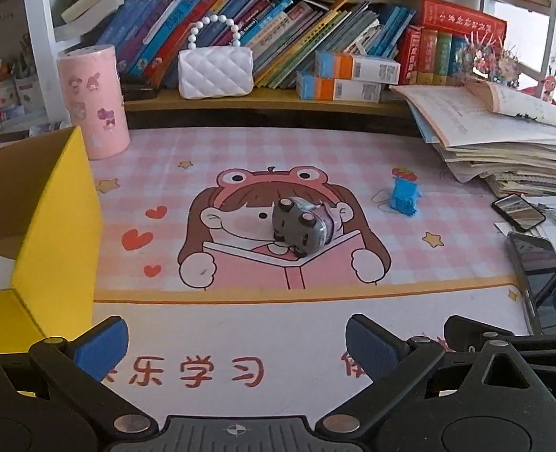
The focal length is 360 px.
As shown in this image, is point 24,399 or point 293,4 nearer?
point 24,399

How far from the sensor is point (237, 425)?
0.06m

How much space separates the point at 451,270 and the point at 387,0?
1.852 ft

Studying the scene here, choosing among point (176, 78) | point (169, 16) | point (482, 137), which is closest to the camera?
point (482, 137)

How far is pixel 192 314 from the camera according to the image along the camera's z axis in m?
0.28

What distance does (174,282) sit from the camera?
311 millimetres

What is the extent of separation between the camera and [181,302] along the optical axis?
29.5cm

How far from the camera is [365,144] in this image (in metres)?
0.56

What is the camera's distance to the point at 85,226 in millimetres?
294

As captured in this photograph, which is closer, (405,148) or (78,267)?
(78,267)

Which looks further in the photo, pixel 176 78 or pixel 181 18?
pixel 176 78

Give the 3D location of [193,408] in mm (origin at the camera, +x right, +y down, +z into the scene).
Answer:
(-56, 128, 221)

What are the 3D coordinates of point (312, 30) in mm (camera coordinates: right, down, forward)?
(68, -343, 560)

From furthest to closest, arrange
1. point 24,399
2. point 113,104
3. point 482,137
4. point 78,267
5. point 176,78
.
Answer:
point 176,78
point 113,104
point 482,137
point 78,267
point 24,399

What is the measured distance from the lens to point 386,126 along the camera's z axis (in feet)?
2.05

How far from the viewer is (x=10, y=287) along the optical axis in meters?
0.14

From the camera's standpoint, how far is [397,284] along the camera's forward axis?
327 millimetres

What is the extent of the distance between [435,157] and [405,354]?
1.731 ft

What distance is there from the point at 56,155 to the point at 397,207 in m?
0.39

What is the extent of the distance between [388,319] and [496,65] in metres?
0.59

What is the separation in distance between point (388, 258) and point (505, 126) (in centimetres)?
27.7

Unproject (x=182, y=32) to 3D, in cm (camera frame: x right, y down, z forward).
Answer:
(-16.2, -34.8, 55.4)

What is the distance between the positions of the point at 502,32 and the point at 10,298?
88.8cm
